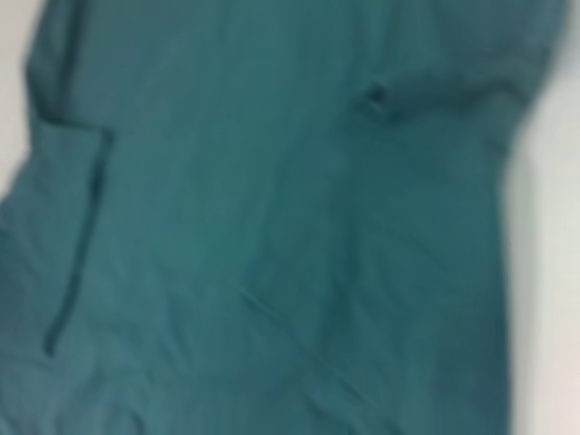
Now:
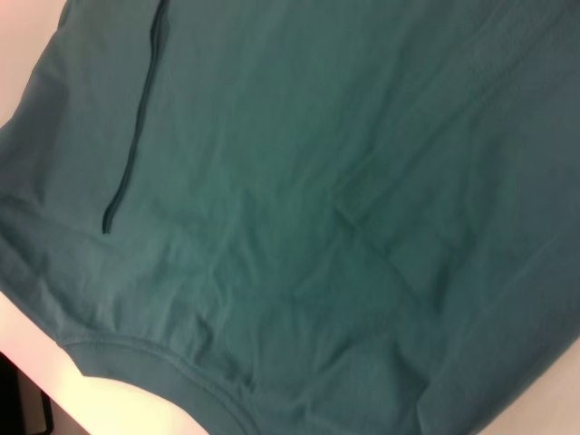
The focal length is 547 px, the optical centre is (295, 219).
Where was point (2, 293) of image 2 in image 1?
out of view
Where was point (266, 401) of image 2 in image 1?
out of view
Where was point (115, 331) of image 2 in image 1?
out of view
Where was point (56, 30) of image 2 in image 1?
out of view
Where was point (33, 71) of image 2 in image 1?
out of view
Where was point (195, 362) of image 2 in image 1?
out of view
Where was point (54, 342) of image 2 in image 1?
out of view
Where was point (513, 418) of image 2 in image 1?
out of view
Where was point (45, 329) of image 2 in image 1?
out of view
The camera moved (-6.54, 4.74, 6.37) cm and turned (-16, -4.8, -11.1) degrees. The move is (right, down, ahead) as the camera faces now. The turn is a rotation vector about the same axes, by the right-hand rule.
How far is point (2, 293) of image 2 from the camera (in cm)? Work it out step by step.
In image 1: out of view, so can't triangulate
Estimated depth ≈ 48.8 cm
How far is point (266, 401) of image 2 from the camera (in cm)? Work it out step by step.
In image 1: out of view, so can't triangulate
Estimated depth ≈ 35.7 cm
